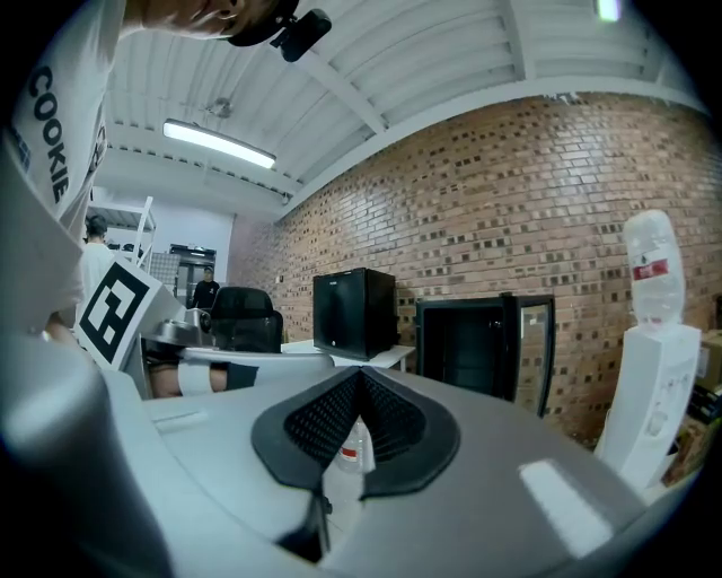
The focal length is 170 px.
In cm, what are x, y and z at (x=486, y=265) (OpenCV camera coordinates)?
(67.1, -9.8, 79.6)

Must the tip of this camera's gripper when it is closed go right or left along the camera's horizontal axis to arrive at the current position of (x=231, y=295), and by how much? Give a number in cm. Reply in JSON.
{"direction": "left", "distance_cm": 65.0}

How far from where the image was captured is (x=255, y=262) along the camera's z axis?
10.454 ft

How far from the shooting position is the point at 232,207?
210.8 centimetres

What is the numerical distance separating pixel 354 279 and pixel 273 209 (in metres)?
2.381

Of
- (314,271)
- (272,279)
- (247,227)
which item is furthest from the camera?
(247,227)

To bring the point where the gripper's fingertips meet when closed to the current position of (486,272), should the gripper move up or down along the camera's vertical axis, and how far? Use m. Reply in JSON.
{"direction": "up", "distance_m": 0.115}

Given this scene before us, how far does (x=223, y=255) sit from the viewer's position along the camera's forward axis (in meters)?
4.265

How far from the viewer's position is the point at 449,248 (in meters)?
0.933

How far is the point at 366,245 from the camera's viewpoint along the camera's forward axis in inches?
52.79

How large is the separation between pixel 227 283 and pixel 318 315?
17.280 ft

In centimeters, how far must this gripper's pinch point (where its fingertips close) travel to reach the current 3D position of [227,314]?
89.6

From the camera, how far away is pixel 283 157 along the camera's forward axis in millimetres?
1746

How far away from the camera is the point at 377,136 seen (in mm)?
1335

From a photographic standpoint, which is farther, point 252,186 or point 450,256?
point 252,186

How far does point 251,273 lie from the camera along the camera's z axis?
3360 millimetres

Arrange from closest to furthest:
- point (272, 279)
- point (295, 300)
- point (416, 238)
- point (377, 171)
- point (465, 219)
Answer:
point (465, 219), point (416, 238), point (377, 171), point (295, 300), point (272, 279)

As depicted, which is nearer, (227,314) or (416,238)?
(227,314)

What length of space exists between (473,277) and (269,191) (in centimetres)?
294.9

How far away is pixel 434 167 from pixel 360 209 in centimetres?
68.1

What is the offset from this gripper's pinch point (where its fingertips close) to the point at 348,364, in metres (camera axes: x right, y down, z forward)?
(-0.060, 0.328, 0.659)

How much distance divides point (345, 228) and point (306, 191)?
3.587ft

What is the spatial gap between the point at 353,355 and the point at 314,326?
1.069 feet

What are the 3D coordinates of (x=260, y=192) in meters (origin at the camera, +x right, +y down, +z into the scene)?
(-1.588, -1.428, 2.237)

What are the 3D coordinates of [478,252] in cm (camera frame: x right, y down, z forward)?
(64.4, -17.6, 82.6)

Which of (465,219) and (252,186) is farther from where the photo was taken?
(252,186)

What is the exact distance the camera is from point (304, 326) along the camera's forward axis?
184.9cm
